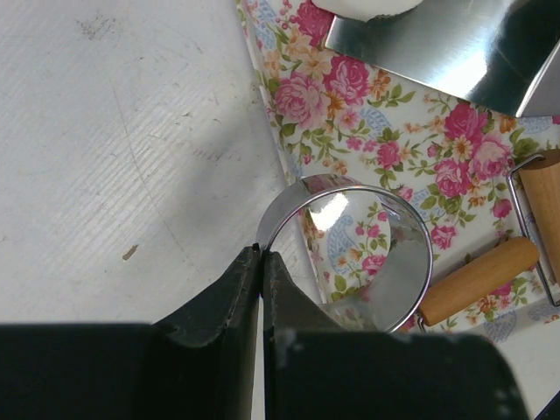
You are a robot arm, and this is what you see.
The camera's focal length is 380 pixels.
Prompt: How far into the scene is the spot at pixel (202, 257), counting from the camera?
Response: around 24.1 centimeters

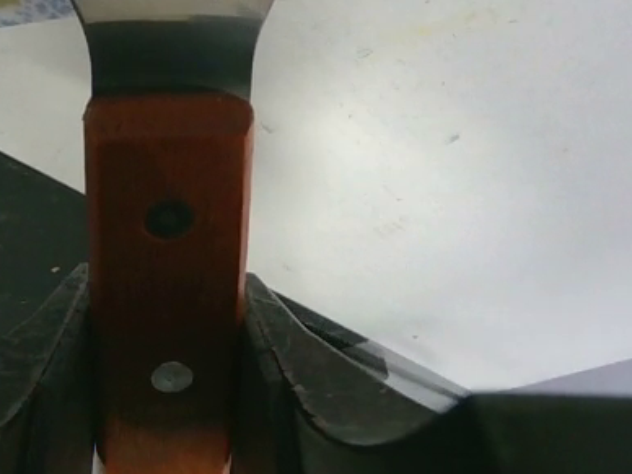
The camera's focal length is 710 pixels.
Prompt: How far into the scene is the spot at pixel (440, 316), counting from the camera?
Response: around 37.3 centimeters

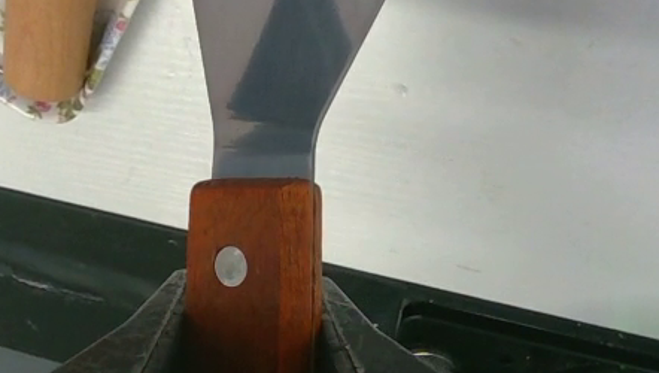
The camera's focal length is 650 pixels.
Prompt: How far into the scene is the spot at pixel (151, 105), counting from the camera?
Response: around 26.8 centimeters

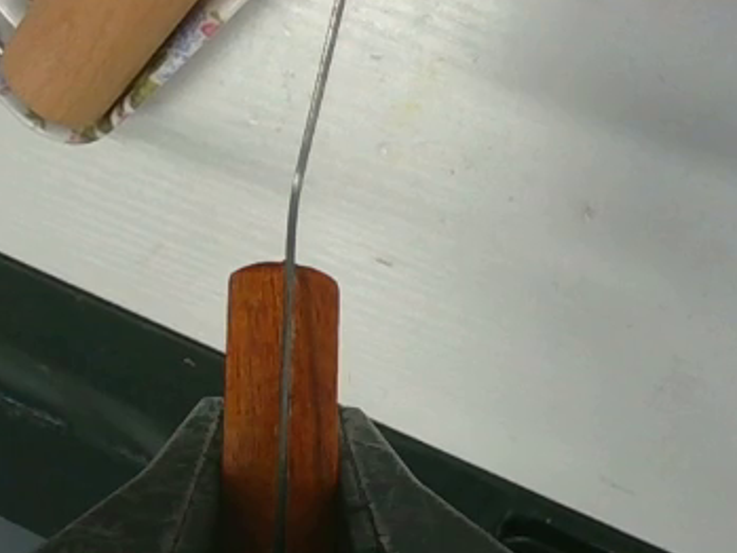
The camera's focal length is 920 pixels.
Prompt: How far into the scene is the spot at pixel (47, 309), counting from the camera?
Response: around 31.3 centimeters

